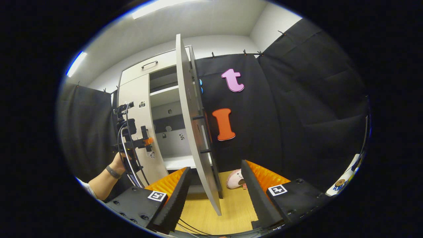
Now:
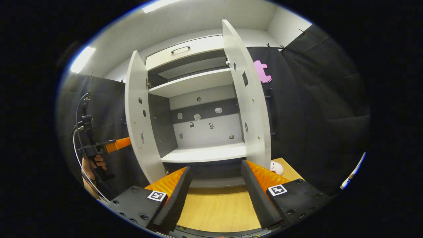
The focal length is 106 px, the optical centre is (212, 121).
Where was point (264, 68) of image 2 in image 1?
[237, 77]
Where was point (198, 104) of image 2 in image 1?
[169, 117]
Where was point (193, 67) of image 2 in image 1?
[163, 81]
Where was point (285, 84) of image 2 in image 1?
[259, 92]
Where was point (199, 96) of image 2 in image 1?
[169, 108]
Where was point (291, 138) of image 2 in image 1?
[266, 146]
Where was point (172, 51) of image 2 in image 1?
[142, 66]
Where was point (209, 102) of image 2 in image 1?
[178, 114]
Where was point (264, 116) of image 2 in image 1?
[189, 135]
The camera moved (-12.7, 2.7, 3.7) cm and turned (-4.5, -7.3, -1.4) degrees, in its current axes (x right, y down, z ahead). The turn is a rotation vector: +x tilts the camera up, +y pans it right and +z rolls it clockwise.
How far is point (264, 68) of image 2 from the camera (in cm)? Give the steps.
Same point in image 1: (237, 77)
Lens distortion: too large to triangulate
Depth: about 76.2 cm
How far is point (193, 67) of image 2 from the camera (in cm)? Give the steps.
Same point in image 1: (163, 81)
Lens distortion: too large to triangulate
Depth: about 59.7 cm
